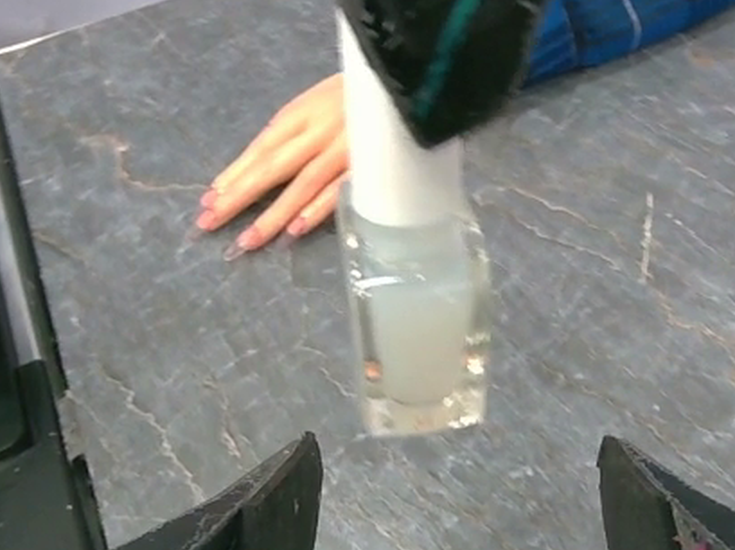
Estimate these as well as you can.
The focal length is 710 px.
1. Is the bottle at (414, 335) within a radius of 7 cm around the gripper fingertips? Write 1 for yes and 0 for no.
1
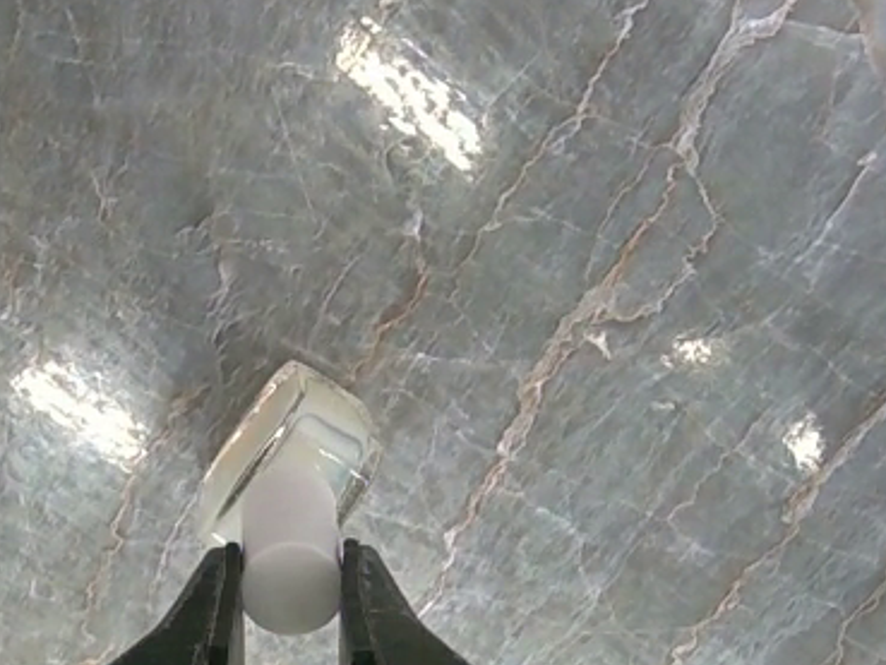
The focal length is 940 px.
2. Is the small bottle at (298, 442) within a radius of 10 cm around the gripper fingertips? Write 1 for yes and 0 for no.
1
